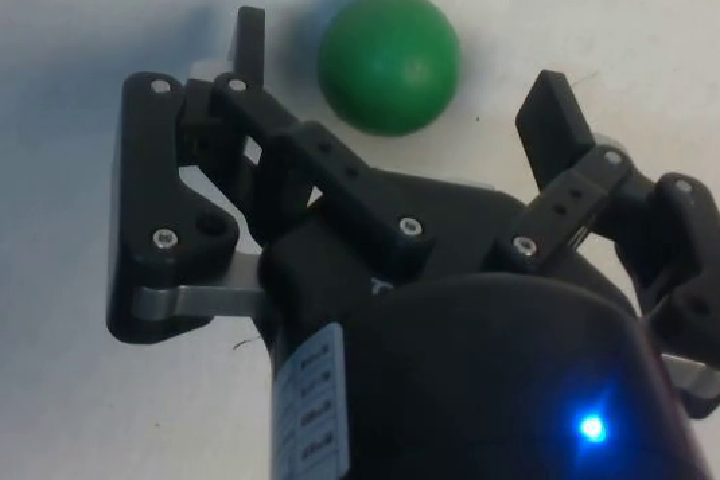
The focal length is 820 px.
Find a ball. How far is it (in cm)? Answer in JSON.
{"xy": [386, 61], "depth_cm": 23.2}
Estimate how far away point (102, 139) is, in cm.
28.6
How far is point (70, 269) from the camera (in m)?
0.323
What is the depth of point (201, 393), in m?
0.381
